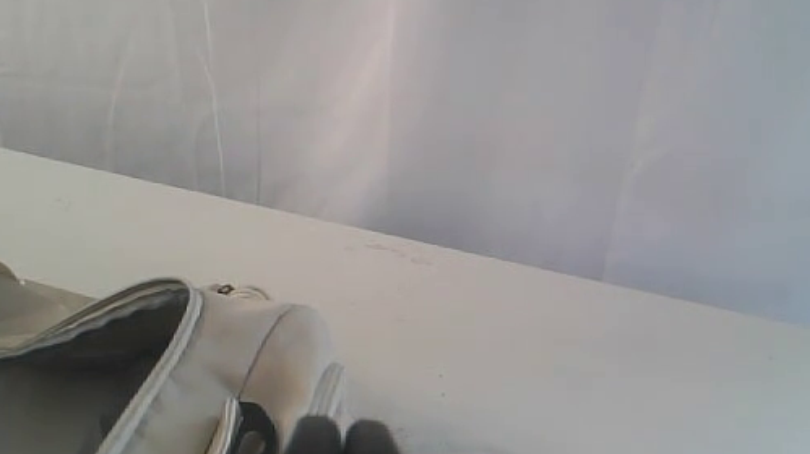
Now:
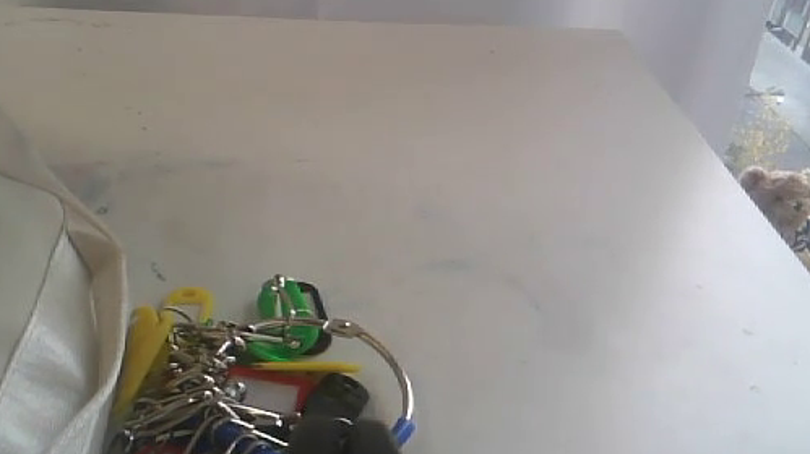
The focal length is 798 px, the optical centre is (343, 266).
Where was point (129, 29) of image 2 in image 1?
[441, 270]
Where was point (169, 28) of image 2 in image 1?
[474, 274]
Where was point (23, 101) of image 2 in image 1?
[352, 344]
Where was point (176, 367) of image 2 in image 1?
out of view
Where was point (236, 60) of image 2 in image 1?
[526, 325]
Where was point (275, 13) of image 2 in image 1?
[568, 258]
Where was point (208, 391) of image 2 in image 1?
out of view
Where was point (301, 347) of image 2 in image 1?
out of view
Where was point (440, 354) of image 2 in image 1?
out of view
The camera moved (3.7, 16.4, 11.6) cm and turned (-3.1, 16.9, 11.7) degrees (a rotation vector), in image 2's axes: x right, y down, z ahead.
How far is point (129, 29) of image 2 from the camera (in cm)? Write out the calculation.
In image 1: (441, 270)
Lens distortion: small
Corrected for the turn = (441, 270) rotated by (3.1, -16.9, -11.7) degrees = (200, 231)
Disparity in y = 231 - 29 = 202 px
Pixels from centre = 231 - 266 = -35 px
Depth = (focal length × move down - pixels from centre × move ahead) / disparity = (798 × 16.4 - (-35) × 11.6) / 202 = (13087.2 - (-406)) / 202 = 13493.2 / 202 = 66.8 cm
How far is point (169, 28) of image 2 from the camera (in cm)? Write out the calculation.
In image 1: (474, 274)
Lens distortion: small
Corrected for the turn = (474, 274) rotated by (3.1, -16.9, -11.7) degrees = (233, 228)
Disparity in y = 228 - 28 = 200 px
Pixels from centre = 228 - 266 = -38 px
Depth = (focal length × move down - pixels from centre × move ahead) / disparity = (798 × 16.4 - (-38) × 11.6) / 200 = (13087.2 - (-440.8)) / 200 = 13528 / 200 = 67.6 cm
